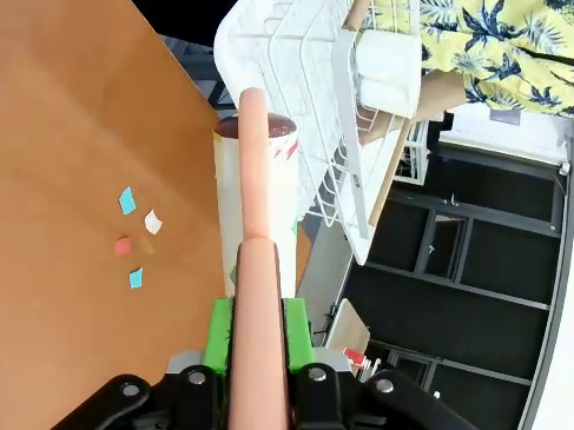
> Camera distance of the spot at pixel (145, 249) (mm)?
Around 520 mm
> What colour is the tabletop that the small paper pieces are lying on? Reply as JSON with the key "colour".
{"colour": "orange-brown"}
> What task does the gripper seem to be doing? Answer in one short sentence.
It seems to be holding a roller-like tool to clean up small bits of paper from the table.
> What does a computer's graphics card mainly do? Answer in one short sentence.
It produces the images that are shown on the screen.
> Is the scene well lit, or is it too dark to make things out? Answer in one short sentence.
The scene is well lit, though the windows in the background look dark.
> Say how far the scraps at (153, 223) is from the spot at pixel (545, 323). Use mm.
Around 5118 mm
> If I'm looking through this camera, how far away is the spot at (255, 192) (mm)?
Around 160 mm
